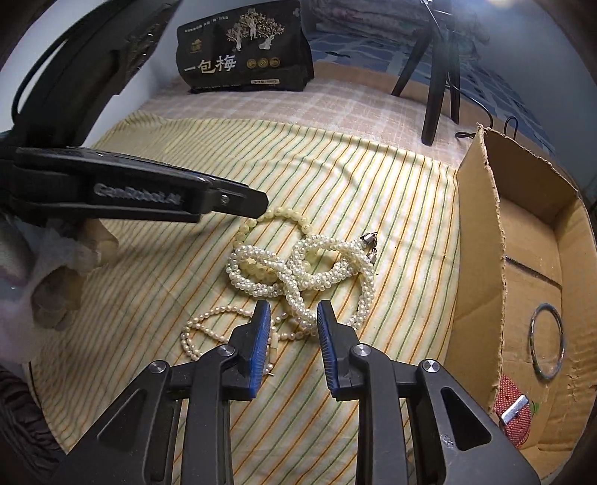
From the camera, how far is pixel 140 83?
319 millimetres

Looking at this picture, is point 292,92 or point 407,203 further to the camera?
point 292,92

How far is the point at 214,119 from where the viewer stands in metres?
0.25

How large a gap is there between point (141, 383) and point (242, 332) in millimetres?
47

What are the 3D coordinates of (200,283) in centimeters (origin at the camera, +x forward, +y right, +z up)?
(15.3, -6.6, -2.6)

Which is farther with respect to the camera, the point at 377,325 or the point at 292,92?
the point at 292,92

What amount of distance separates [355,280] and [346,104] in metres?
0.24

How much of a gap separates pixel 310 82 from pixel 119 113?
39.7 centimetres

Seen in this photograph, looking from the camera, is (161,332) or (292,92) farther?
(292,92)

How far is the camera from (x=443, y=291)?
132 mm

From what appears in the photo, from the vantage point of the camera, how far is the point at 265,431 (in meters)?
0.10

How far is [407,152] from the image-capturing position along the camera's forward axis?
0.19 metres

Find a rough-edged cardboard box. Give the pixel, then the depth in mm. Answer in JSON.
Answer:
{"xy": [481, 239], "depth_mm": 107}

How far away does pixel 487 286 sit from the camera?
88 millimetres

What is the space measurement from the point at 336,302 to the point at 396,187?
0.11m

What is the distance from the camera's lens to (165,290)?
6.03 inches

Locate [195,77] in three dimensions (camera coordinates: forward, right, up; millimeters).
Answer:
(297, -174, 302)

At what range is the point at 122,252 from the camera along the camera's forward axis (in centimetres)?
17.3
